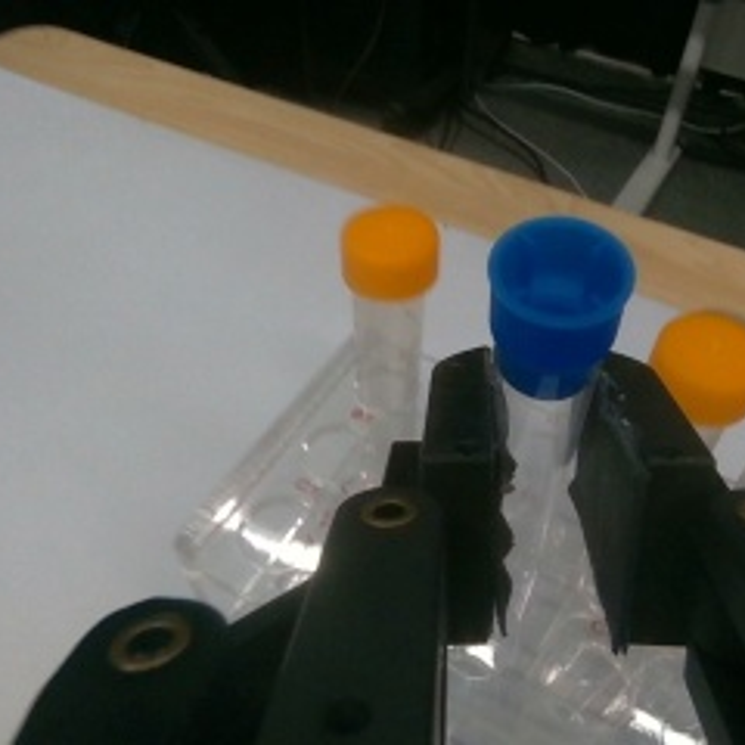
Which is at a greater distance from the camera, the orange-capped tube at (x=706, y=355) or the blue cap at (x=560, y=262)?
The orange-capped tube

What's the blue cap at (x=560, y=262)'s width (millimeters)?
12mm

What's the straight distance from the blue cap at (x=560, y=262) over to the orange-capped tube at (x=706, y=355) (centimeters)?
6.8cm

